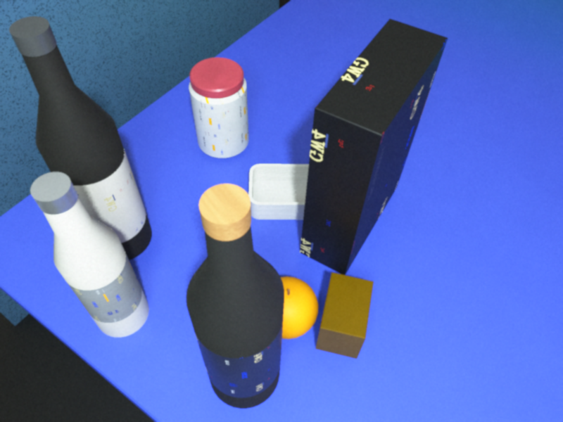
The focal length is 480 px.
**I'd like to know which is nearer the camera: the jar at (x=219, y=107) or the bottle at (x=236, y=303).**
the bottle

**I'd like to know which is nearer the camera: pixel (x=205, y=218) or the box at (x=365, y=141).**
pixel (x=205, y=218)

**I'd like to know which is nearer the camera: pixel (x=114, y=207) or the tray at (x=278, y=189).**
pixel (x=114, y=207)

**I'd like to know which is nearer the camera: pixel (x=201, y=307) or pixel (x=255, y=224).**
pixel (x=201, y=307)

